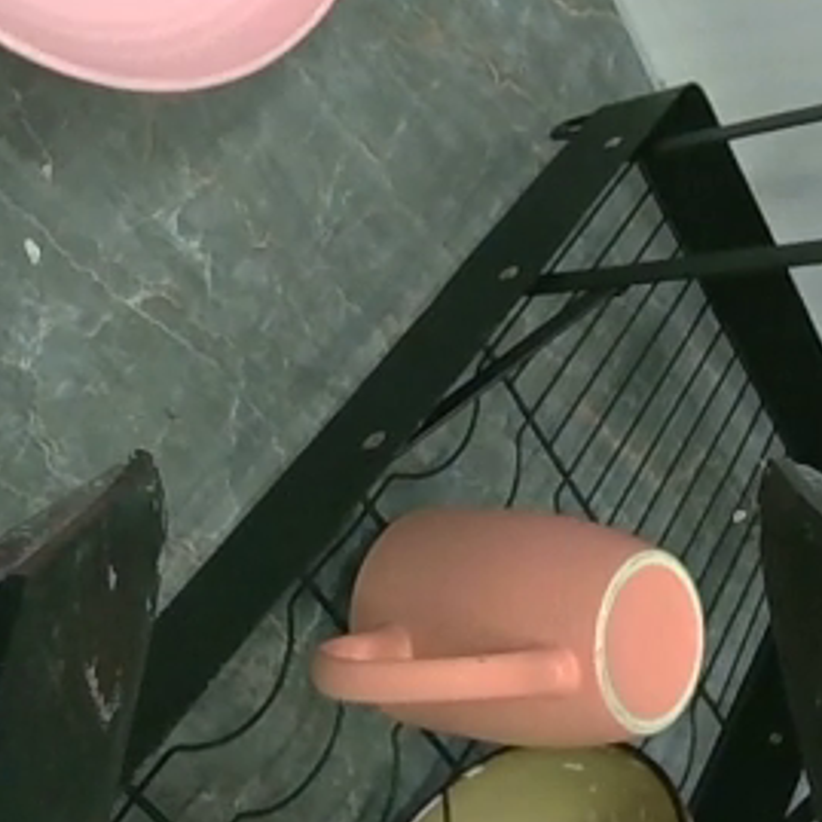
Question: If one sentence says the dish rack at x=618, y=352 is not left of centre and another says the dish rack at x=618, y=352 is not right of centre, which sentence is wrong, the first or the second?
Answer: the second

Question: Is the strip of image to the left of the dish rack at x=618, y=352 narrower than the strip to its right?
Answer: no

